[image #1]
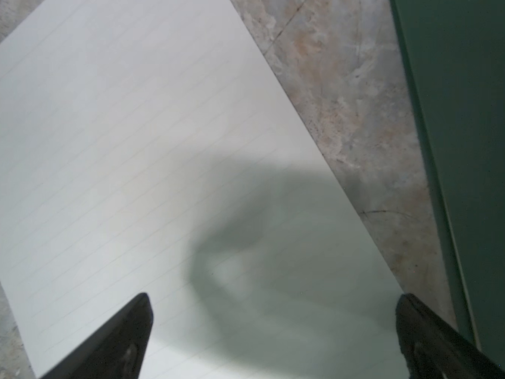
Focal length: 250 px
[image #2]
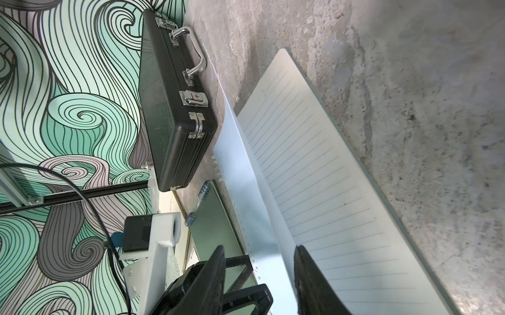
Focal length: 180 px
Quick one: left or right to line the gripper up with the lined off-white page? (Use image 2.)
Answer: right
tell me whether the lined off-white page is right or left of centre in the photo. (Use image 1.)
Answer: left
